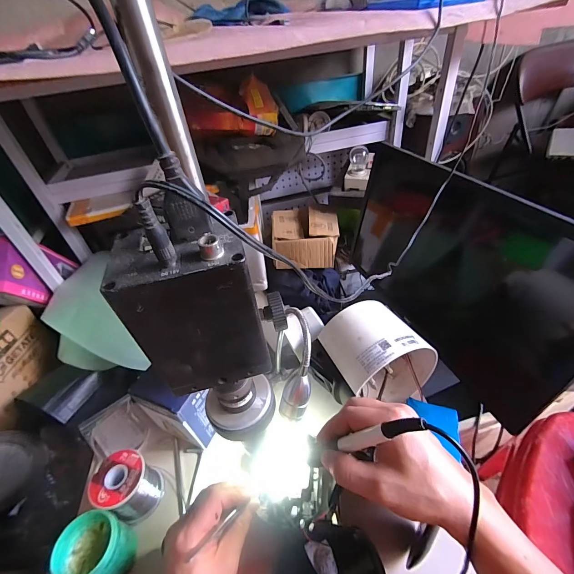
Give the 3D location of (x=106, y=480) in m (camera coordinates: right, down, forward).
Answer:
(-0.214, 0.229, 0.364)

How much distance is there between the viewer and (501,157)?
1.47m

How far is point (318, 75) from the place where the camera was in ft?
3.87

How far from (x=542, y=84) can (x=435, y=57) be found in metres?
0.70

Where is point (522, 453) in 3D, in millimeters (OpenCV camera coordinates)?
(344, 242, 448)

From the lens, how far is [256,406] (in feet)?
0.82

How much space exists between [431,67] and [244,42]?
96.1 cm

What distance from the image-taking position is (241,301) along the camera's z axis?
155 mm

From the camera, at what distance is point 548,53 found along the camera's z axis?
127.7 cm

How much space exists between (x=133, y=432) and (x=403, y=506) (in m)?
0.40

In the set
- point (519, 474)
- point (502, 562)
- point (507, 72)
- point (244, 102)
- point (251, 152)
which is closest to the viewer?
point (502, 562)

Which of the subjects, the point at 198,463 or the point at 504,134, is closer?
the point at 198,463

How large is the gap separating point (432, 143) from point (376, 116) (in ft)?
1.05

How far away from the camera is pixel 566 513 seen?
36.7 cm

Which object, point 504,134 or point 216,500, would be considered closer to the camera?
point 216,500

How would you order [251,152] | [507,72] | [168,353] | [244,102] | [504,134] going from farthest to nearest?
1. [504,134]
2. [507,72]
3. [251,152]
4. [244,102]
5. [168,353]

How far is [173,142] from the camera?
0.809 ft

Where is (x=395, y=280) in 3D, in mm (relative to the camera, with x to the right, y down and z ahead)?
(384, -23, 1088)

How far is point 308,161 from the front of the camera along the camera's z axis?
129.3cm

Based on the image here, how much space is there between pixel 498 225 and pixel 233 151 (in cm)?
119.8

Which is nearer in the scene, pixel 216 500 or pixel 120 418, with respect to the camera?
pixel 216 500

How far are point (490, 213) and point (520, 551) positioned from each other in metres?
1.46

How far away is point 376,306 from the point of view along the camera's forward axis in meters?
0.44
